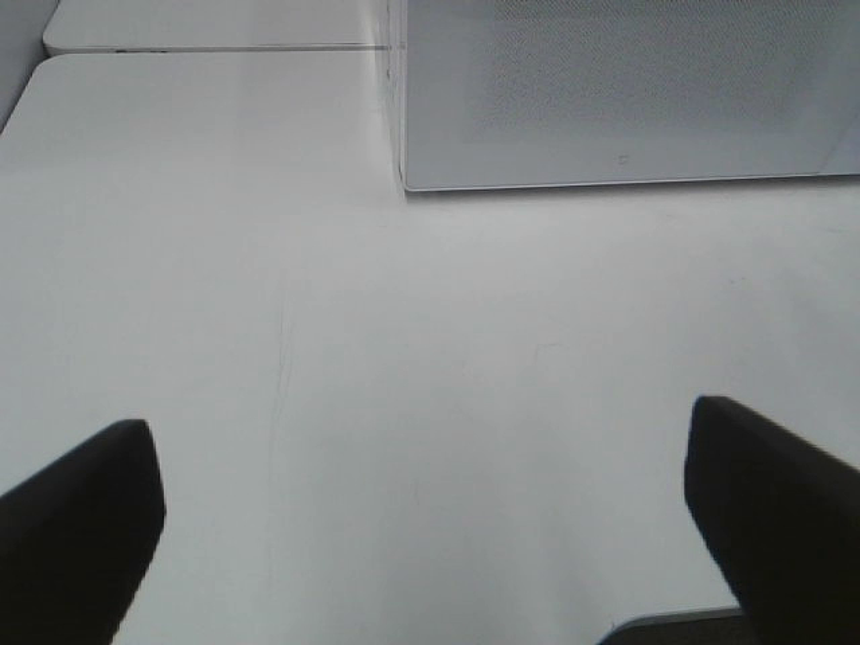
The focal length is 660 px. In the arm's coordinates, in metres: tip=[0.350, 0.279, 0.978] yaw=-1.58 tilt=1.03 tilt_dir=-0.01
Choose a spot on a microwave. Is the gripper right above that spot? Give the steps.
Microwave: at (618, 94)
Spot straight below the gripper: below the picture
Gap right in the picture ≈ 0.150 m
Gap up in the picture ≈ 0.376 m
Picture right, in the arm's axes = (cos(yaw), sin(yaw)) = (cos(-1.58), sin(-1.58)) = (-0.009, -1.000)
Picture up, in the arm's axes = (-sin(yaw), cos(yaw)) = (1.000, -0.009)
Move = gap right × picture right + gap up × picture up = 0.150 × (-0.009, -1.000) + 0.376 × (1.000, -0.009) = (0.375, -0.153) m
New position = tip + move = (0.350, 0.279) + (0.375, -0.153) = (0.725, 0.126) m
Length of the move = √(0.375² + (-0.153)²) = 0.405 m
Lined up (within 0.02 m)? 0.405 ≥ 0.02, so no
